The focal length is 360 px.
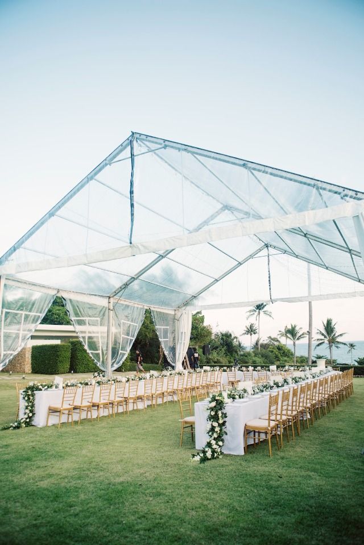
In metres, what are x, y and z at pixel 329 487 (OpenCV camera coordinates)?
(1.57, 2.30, 3.86)

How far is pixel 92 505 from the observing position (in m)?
3.53

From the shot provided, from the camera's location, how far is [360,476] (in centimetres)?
419

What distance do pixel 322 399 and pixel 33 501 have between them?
6677 millimetres

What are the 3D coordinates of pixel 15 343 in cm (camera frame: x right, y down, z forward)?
(-436, 187, 948)

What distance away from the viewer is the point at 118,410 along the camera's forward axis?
907cm

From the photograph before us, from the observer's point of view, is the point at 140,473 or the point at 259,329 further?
the point at 259,329

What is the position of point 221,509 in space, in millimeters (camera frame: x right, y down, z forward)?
(372, 2235, 3408)

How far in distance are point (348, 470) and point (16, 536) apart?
3.69 metres

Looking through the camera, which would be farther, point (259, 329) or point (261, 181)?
point (259, 329)

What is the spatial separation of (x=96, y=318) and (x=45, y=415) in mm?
5096

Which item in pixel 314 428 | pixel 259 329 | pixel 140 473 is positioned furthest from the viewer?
pixel 259 329

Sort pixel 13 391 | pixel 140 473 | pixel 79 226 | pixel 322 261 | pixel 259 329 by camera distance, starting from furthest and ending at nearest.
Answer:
pixel 259 329, pixel 13 391, pixel 322 261, pixel 79 226, pixel 140 473

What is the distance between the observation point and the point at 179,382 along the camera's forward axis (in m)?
11.8

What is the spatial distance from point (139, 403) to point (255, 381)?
3.60 m

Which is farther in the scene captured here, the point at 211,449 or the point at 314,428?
the point at 314,428

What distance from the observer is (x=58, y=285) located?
10898mm

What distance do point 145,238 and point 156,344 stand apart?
20832mm

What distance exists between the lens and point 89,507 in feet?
11.4

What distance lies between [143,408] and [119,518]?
270 inches

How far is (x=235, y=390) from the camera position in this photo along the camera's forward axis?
260 inches

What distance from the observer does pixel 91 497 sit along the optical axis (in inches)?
147

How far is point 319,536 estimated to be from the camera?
289cm
